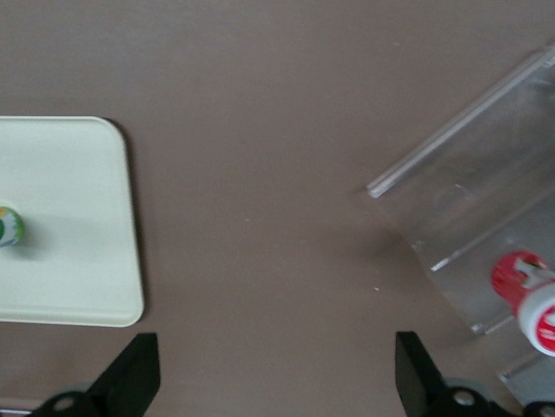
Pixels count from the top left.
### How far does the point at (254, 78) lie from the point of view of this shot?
It's about 17 in away.

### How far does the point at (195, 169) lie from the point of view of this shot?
It's about 18 in away.

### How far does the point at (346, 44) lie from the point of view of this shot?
It's about 16 in away.

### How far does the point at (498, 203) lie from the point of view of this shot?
It's about 17 in away.

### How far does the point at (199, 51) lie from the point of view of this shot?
It's about 17 in away.

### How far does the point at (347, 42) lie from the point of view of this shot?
It's about 16 in away.

